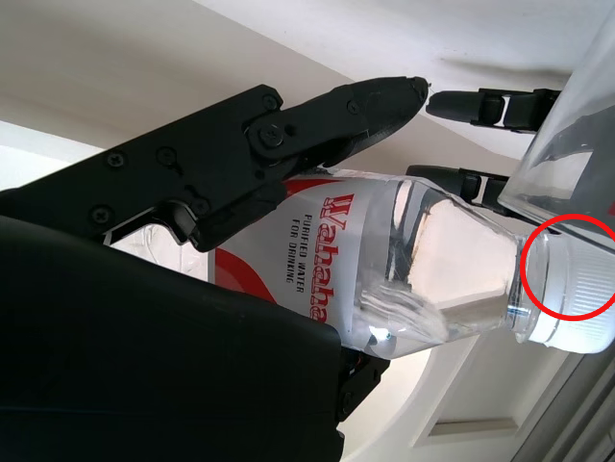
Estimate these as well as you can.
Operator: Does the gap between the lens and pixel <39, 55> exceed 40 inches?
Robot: No.
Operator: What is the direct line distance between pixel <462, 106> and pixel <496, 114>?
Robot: 1.0 inches.
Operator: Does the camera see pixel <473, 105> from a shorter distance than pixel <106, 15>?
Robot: Yes.
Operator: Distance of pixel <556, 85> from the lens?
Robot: 9.7 inches.
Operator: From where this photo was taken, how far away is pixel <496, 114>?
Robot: 10.6 inches.
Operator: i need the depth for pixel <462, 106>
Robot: 11.0 inches.
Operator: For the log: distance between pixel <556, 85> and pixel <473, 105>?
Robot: 2.0 inches.
